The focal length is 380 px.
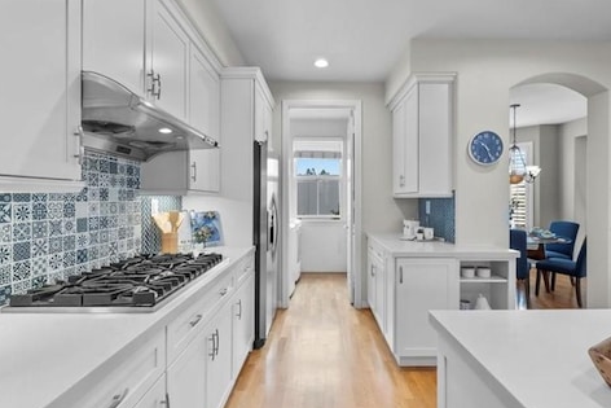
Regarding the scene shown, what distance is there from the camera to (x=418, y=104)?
133 inches

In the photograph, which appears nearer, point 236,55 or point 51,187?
point 51,187

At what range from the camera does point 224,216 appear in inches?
128

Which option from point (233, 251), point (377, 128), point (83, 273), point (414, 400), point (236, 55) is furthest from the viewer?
point (377, 128)

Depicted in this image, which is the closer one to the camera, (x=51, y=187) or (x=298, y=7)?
(x=51, y=187)

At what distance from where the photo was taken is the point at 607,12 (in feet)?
9.33

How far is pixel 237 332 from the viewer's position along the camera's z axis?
2.60 m

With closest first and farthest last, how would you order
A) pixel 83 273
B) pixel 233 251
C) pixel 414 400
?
pixel 83 273 < pixel 414 400 < pixel 233 251

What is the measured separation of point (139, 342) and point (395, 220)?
12.2ft

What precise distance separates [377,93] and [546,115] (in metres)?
3.78

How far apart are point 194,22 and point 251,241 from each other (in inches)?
66.2

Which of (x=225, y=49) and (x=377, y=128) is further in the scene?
(x=377, y=128)

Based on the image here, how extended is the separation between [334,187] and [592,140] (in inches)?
156

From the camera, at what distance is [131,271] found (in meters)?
1.86

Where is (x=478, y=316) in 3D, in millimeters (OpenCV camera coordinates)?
(598, 388, 1294)

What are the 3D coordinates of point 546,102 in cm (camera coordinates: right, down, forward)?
(365, -152, 560)

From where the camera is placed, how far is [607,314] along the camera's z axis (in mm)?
1294

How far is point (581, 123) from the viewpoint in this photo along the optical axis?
6557 mm

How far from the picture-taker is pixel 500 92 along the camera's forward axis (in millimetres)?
3303

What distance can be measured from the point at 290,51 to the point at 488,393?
11.2 feet

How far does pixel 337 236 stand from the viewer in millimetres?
6592

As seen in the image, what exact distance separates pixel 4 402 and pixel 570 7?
375 centimetres

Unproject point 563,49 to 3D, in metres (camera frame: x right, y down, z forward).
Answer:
(2.33, -1.39, 3.33)
